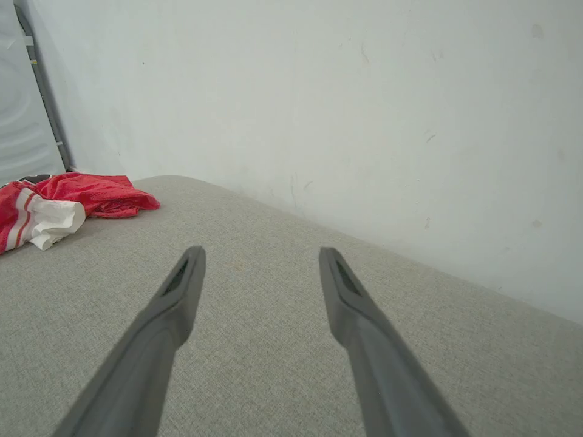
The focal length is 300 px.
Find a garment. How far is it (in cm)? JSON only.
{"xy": [37, 210], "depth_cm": 36.9}
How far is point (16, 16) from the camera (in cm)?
119.2
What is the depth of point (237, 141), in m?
0.692
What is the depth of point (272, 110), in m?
0.588
